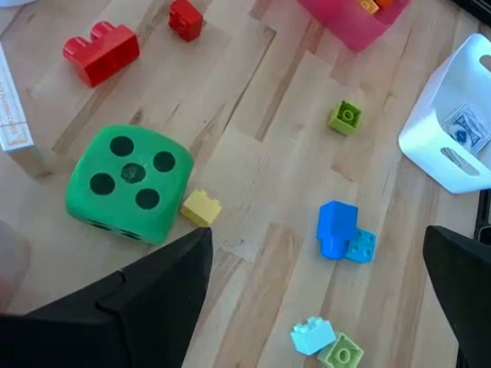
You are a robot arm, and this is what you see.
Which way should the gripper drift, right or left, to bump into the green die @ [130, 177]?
Left.

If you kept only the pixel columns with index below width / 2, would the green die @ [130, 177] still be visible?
Yes.

